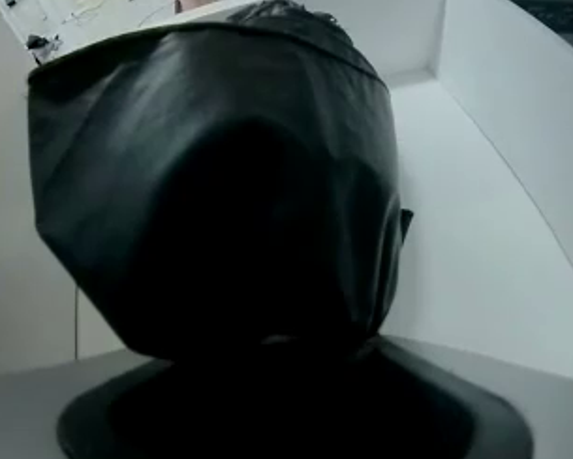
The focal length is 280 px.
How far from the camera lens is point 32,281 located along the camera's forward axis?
124mm

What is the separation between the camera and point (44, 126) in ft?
0.20

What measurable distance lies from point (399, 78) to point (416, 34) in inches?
1.36

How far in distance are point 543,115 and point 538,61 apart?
0.096ft

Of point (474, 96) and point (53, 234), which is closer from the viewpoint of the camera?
point (53, 234)

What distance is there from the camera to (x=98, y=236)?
6.3cm

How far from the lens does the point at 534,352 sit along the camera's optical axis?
0.372 ft

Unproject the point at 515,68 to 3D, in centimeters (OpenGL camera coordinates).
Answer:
(12.9, 8.7, -11.8)

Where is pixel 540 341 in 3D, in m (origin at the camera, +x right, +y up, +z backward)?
(0.130, -0.061, -0.114)

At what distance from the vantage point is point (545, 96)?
107mm

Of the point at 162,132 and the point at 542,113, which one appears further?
the point at 542,113

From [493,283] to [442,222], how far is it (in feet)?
0.14

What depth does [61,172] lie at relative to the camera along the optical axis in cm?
6.2

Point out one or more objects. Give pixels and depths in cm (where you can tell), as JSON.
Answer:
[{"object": "white open drawer", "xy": [528, 207], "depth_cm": 14.1}, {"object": "black folded fabric umbrella", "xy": [218, 162]}]

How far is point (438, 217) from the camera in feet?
0.49

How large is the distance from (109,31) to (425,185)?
2.39 m

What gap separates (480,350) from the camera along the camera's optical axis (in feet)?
0.39

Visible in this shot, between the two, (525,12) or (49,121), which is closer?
(49,121)
